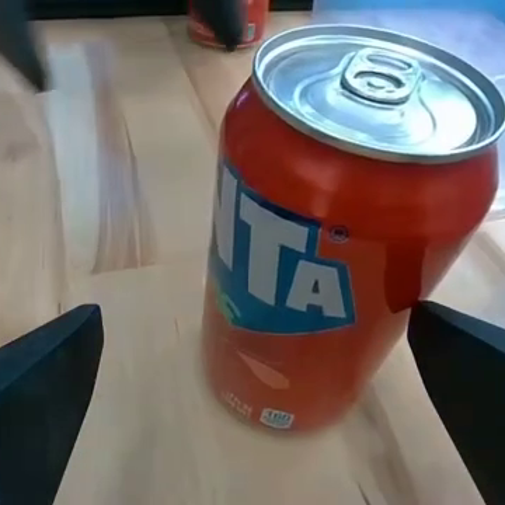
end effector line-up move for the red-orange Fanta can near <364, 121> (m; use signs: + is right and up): 0.018, 0.048
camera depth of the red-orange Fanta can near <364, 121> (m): 0.092
